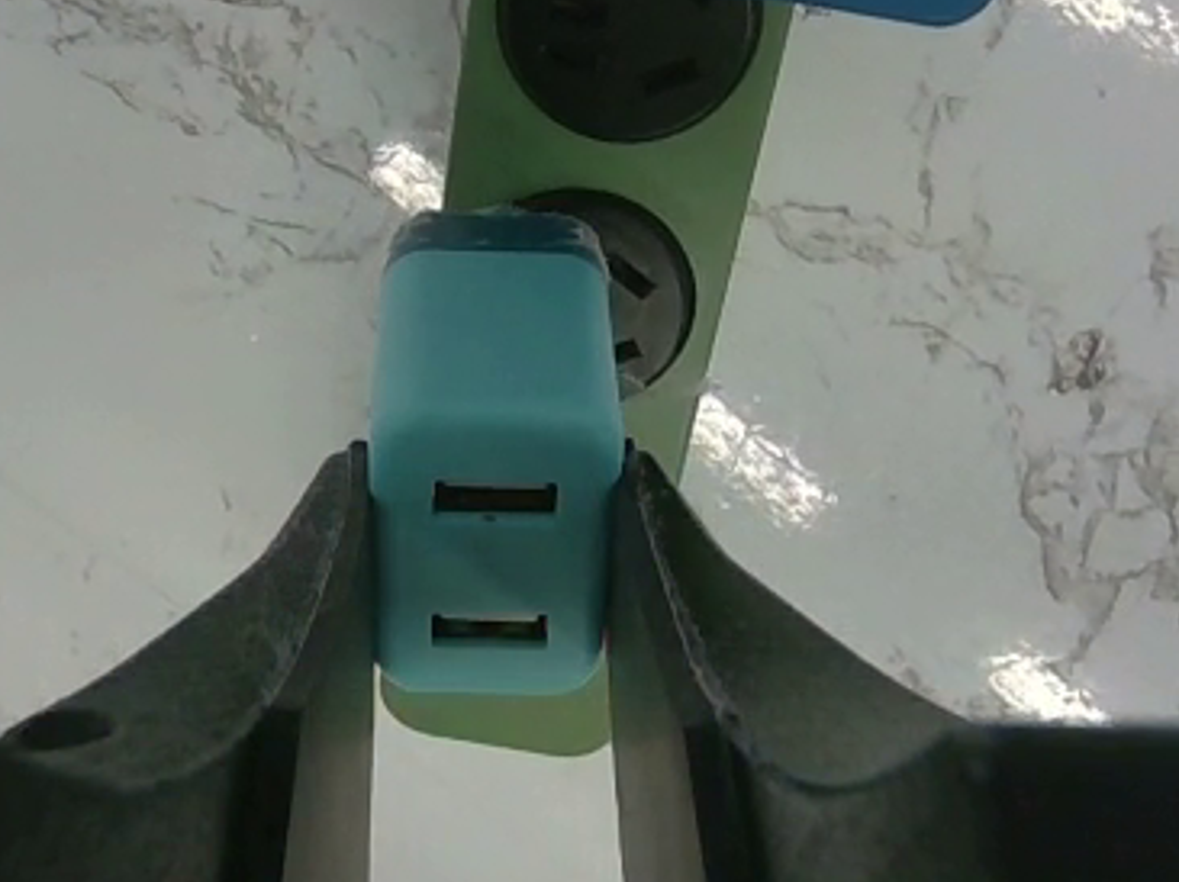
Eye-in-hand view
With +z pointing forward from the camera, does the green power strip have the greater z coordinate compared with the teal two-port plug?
Yes

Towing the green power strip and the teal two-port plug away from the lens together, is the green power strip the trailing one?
No

